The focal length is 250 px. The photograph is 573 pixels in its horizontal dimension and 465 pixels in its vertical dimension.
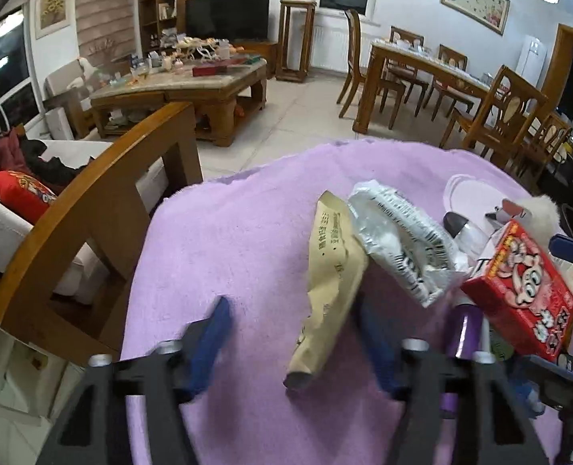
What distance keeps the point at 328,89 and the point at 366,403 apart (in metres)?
3.003

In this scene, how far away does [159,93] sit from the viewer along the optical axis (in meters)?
1.251

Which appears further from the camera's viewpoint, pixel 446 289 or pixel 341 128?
pixel 341 128

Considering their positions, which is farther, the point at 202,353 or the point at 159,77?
the point at 159,77

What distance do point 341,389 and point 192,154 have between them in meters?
0.858

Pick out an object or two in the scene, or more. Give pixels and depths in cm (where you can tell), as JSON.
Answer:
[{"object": "crumpled silver wrapper", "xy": [402, 242], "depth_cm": 12.0}, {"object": "wooden coffee table", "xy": [186, 86], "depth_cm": 121.0}, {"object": "beige paper packet", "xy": [330, 282]}]

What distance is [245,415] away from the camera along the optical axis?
0.097 m

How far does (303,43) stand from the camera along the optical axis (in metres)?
2.298

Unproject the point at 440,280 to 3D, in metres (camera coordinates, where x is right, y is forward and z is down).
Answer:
(0.080, 0.109, 0.025)

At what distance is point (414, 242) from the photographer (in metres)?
0.118

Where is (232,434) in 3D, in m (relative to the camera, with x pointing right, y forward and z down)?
(-0.027, 0.089, 0.098)

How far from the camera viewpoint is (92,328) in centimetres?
51.6

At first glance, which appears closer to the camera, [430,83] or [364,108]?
[364,108]

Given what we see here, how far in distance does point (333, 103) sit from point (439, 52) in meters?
1.801

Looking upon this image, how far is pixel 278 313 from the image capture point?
0.137 metres

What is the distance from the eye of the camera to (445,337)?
0.122m

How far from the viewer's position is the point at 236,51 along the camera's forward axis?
4.831ft

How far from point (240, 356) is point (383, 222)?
104mm
